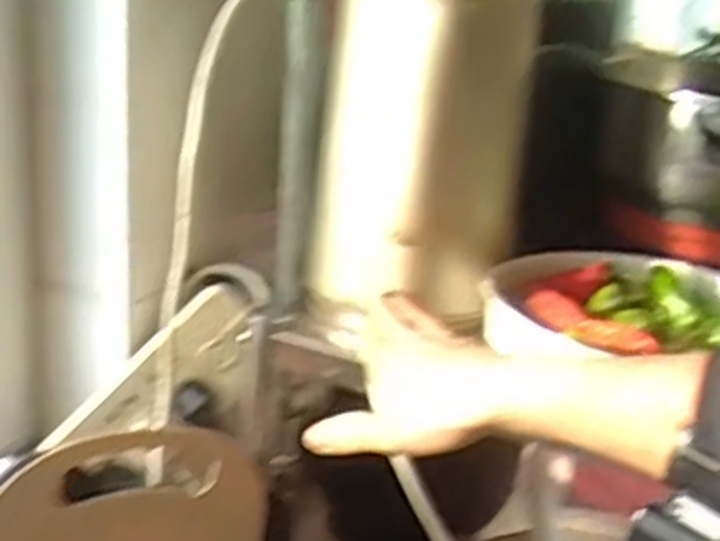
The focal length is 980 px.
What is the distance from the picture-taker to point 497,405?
501mm

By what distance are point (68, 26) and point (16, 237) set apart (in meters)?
0.172

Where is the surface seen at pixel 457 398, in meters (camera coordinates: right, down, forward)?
(0.052, 0.068, 0.519)

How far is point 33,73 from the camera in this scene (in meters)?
0.729

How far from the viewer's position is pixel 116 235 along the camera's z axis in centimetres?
74.2

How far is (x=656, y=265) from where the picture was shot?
69.9 cm

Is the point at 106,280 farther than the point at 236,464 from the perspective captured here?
Yes

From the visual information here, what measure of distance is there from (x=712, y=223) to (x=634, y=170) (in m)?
0.066

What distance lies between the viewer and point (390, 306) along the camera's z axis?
0.662m

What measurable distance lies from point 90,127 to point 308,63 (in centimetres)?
17.1

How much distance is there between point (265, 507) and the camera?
0.717 metres

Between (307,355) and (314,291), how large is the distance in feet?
0.248

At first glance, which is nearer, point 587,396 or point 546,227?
point 587,396

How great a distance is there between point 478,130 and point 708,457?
28.2 centimetres

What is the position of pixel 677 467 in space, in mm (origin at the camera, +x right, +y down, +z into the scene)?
(141, 88, 438)

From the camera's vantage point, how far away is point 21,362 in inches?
31.63

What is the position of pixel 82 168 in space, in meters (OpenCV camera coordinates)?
(-0.211, -0.077, 0.745)

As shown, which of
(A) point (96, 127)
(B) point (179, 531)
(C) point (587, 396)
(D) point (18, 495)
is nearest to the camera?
(C) point (587, 396)

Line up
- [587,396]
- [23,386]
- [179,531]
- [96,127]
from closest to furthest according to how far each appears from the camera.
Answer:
[587,396], [179,531], [96,127], [23,386]

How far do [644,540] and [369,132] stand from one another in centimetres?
34.6

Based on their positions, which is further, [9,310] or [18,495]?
[9,310]

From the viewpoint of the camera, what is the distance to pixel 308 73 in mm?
704

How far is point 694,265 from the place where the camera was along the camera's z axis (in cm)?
70.2
